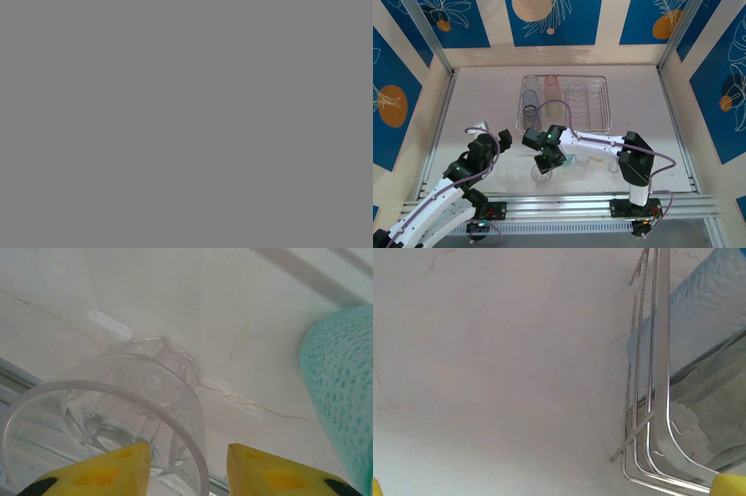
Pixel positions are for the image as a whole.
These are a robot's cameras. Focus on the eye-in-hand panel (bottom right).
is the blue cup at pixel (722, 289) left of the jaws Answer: no
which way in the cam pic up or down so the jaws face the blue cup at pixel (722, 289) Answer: up
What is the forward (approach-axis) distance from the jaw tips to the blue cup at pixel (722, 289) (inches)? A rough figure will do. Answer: 6
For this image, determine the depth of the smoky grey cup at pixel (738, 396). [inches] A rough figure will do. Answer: 7
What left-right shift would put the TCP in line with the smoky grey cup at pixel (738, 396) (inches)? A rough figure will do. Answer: 4 right
